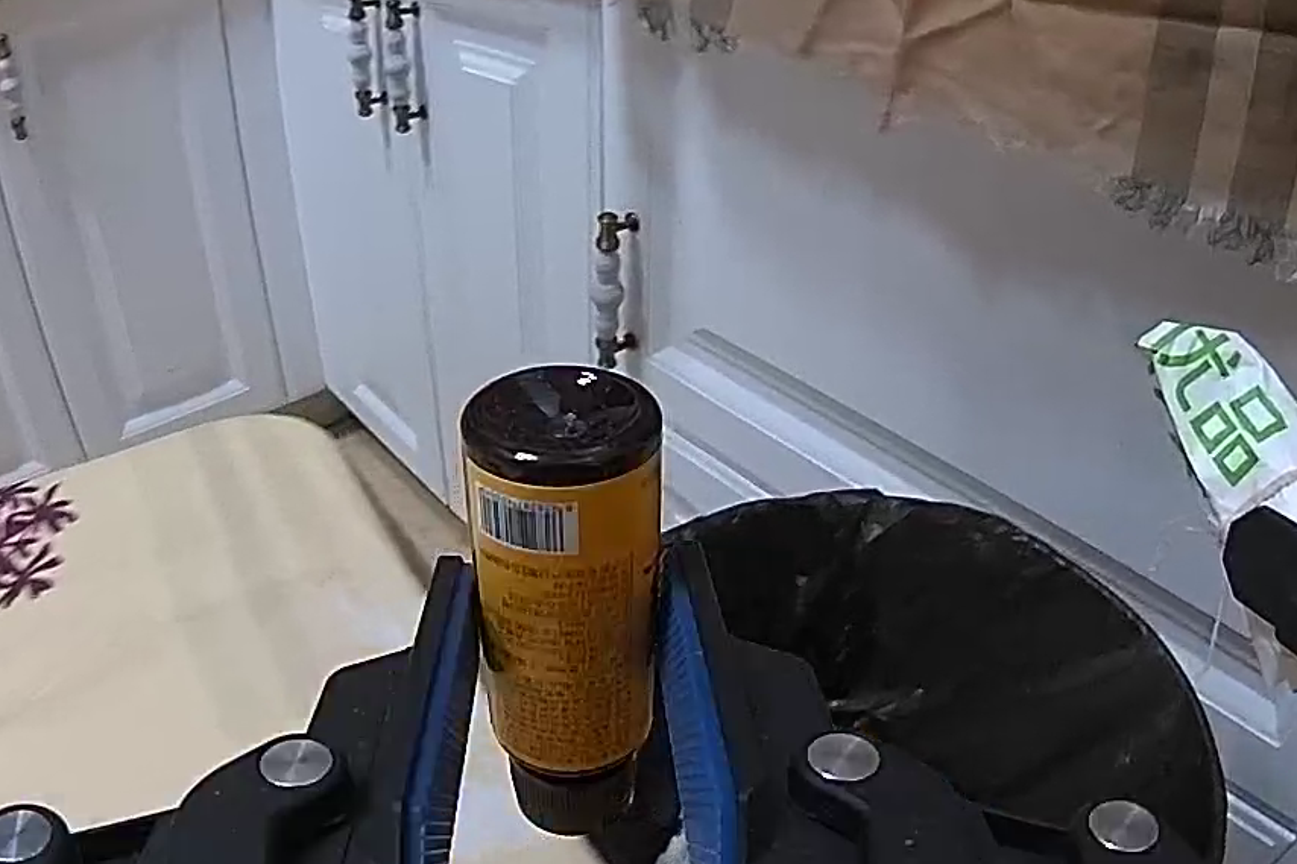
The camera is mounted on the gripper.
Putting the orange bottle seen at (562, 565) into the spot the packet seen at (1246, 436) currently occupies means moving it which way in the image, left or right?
Right.

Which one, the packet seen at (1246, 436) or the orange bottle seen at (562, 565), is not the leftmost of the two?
The packet.

